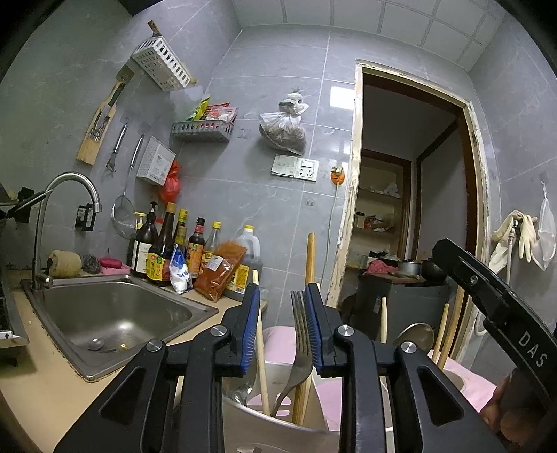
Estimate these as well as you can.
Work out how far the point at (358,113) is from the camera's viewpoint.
About 77.3 cm

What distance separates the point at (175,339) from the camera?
About 31.5 cm

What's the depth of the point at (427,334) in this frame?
About 12.1 cm

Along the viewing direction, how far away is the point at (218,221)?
About 79.6 cm

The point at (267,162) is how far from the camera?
About 79.2 cm

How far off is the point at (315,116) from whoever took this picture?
About 78.7 cm

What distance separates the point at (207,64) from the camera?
About 79.6 cm

